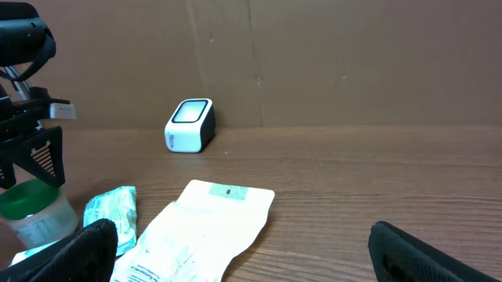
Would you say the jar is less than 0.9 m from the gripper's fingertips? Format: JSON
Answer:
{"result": true}
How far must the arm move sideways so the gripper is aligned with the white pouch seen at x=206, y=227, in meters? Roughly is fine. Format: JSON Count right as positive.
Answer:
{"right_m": -0.06}
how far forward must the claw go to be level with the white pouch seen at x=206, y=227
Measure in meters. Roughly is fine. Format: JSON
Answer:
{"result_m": 0.18}
